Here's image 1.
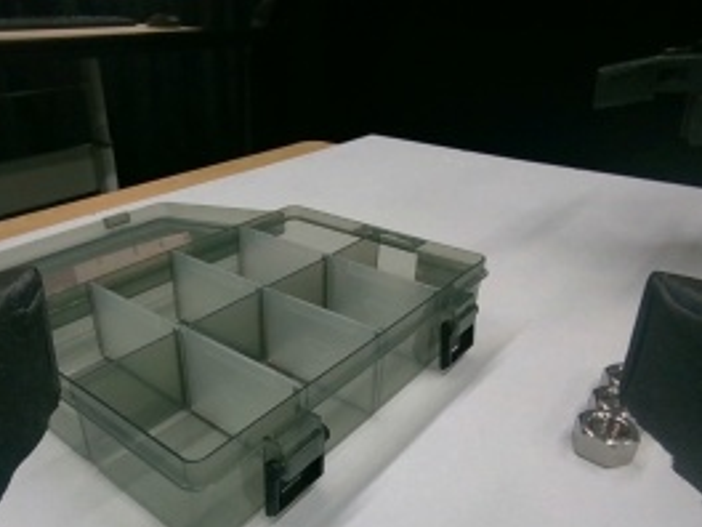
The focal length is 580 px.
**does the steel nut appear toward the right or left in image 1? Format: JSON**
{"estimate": "right"}

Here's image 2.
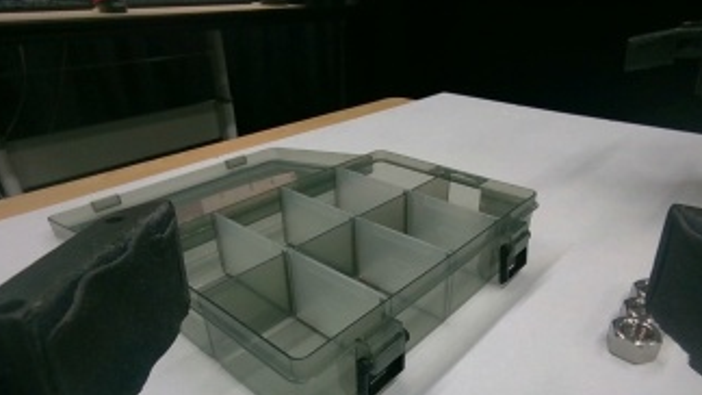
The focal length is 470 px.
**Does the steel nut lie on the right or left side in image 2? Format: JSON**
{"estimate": "right"}

